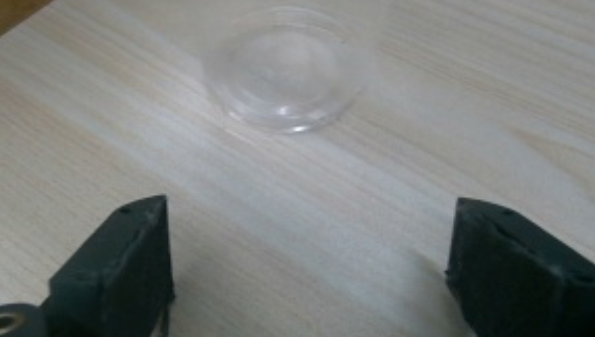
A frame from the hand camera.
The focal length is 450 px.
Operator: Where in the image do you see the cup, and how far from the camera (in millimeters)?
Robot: (x=286, y=67), 143 mm
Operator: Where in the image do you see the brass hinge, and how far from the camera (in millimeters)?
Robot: I can't tell, because I don't see any brass hinge.
